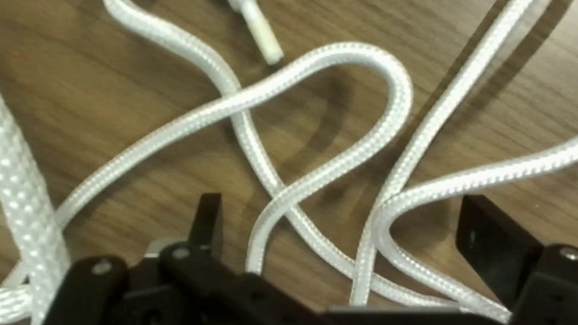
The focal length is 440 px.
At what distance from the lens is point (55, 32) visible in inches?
5.68

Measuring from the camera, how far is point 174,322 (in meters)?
0.115

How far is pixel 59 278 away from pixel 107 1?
92mm

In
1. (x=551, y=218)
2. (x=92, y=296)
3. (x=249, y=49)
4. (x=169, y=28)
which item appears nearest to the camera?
(x=92, y=296)

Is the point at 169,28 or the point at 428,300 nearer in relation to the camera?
the point at 169,28

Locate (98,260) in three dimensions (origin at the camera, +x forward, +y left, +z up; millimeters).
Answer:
(105, 46, -24)

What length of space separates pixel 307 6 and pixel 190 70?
0.148 feet

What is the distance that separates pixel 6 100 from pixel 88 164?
3.6 centimetres

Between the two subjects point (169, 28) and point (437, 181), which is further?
point (437, 181)

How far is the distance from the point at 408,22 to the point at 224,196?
8.9 cm

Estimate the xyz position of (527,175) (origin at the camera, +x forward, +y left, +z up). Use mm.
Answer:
(159, -82, -4)

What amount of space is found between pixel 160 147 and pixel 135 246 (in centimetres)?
4.2

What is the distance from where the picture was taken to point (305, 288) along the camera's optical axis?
0.179 m

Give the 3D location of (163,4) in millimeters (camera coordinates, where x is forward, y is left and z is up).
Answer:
(144, 42, 53)

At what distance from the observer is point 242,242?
17.1cm

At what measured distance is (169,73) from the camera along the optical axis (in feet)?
0.495

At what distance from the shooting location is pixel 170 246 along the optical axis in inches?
4.51

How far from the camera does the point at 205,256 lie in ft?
0.371

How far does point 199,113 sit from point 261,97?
2.2cm

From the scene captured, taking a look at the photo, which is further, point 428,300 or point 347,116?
point 428,300

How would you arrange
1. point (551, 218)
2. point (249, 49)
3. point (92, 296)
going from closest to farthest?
1. point (92, 296)
2. point (249, 49)
3. point (551, 218)

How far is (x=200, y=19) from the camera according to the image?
0.480ft

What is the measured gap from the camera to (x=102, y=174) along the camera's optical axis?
157 millimetres
